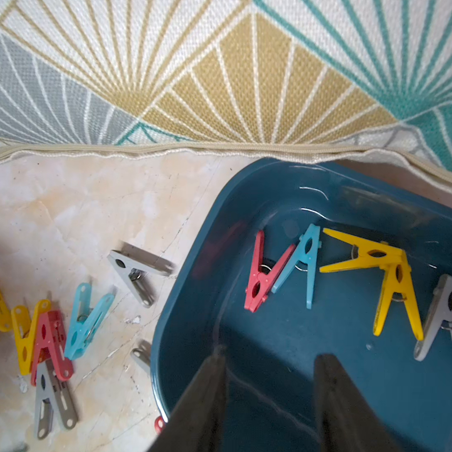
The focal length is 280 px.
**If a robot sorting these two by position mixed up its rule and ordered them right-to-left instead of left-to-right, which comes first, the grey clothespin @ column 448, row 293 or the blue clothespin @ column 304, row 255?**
the grey clothespin

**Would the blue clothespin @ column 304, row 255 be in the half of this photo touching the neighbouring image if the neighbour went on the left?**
no

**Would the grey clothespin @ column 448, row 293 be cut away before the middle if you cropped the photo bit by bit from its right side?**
yes

